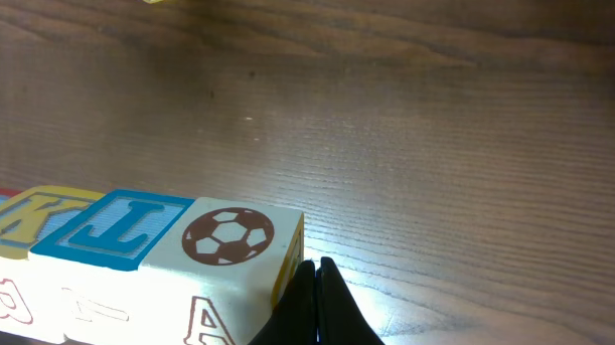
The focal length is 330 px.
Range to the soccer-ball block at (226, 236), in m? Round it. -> 0.09 metres.
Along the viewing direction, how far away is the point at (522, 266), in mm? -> 221 millimetres.
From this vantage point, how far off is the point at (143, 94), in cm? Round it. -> 28 centimetres.
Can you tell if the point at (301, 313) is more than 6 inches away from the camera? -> No.
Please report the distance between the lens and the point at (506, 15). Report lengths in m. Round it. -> 0.21 metres.
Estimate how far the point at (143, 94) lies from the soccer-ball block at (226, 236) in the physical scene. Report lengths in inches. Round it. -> 9 inches.
